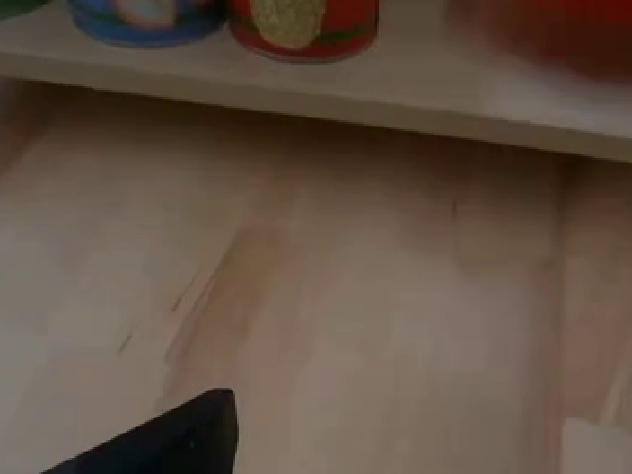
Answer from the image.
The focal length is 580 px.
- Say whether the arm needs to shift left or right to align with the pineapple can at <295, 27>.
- Left
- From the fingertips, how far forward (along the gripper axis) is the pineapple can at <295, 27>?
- 0.176 m
